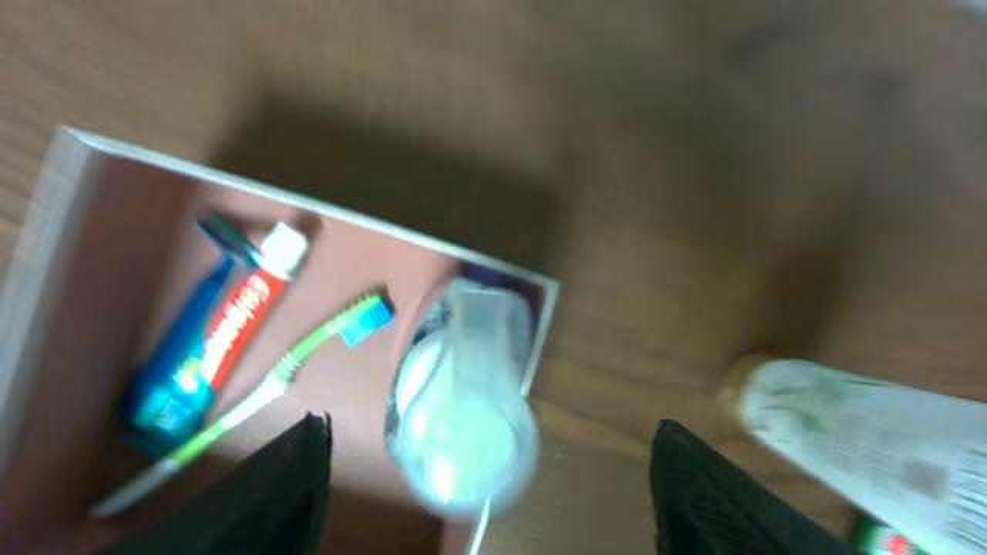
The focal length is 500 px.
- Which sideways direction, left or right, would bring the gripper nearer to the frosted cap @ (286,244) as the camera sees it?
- Left.
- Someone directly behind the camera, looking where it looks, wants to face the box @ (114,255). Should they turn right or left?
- Left.
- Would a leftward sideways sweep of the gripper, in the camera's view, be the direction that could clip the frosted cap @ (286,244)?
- Yes.
